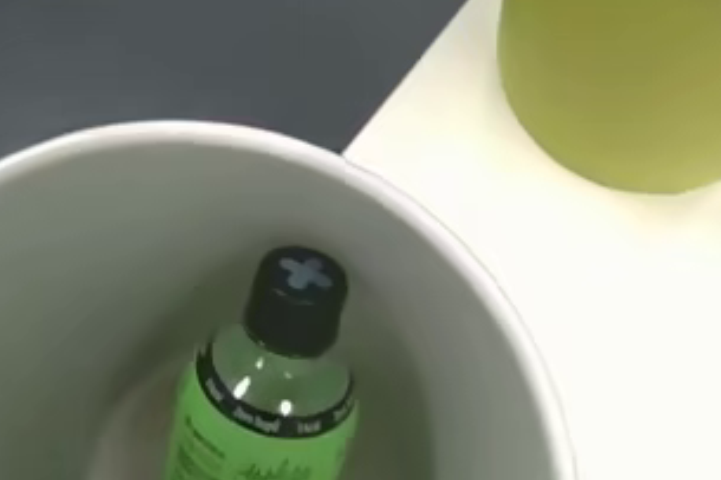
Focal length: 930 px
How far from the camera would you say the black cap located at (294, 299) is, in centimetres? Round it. 29
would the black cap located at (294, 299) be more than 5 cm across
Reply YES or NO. NO.
